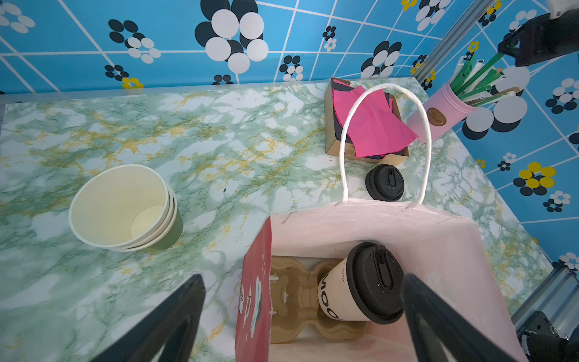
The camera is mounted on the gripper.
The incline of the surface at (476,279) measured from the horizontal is 88 degrees.
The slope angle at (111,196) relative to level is 84 degrees.
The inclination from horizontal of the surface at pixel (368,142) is 4 degrees.
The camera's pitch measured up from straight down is 27 degrees.
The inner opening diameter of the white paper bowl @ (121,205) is 0.08 m.
